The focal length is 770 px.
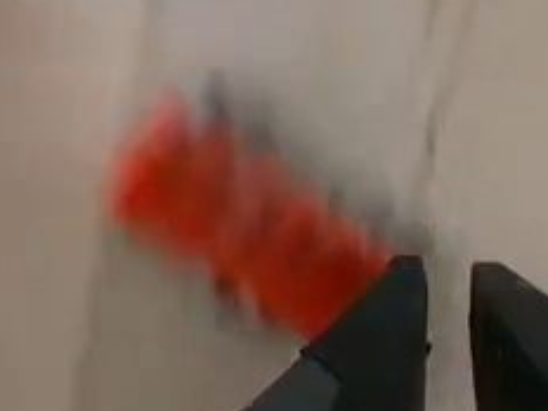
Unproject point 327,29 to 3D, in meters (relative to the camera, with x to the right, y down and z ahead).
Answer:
(0.009, -0.029, 0.124)

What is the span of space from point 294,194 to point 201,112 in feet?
0.063

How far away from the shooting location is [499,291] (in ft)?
0.297

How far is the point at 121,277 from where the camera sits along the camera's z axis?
116 millimetres

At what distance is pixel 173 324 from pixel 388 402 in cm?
5.7

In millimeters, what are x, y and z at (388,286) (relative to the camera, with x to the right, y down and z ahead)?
(14, 10, 94)

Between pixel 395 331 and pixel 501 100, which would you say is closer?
pixel 395 331

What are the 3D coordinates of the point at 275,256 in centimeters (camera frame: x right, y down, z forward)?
(0.1, 0.7, 11.5)

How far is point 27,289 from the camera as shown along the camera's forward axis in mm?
114

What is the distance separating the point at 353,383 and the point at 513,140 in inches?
3.01

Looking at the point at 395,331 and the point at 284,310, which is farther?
the point at 284,310

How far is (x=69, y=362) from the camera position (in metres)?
0.115

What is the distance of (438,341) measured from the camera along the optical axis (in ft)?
0.418

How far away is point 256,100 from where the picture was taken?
0.398 feet

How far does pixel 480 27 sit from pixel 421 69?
0.014 metres

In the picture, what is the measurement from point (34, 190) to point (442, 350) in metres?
0.069

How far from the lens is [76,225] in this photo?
11.5 centimetres

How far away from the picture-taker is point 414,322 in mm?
84

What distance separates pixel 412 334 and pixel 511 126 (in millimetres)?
64

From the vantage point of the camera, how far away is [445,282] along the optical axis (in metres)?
0.128
